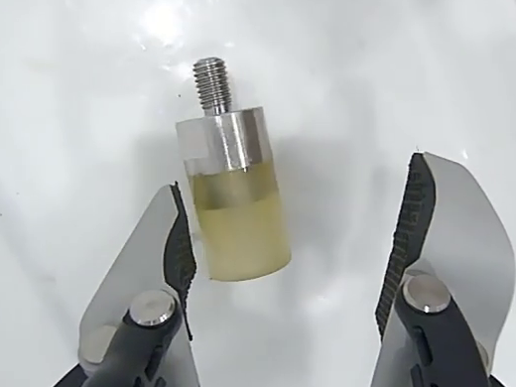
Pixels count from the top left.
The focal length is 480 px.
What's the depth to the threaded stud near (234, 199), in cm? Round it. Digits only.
12
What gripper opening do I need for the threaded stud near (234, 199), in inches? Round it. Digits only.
1
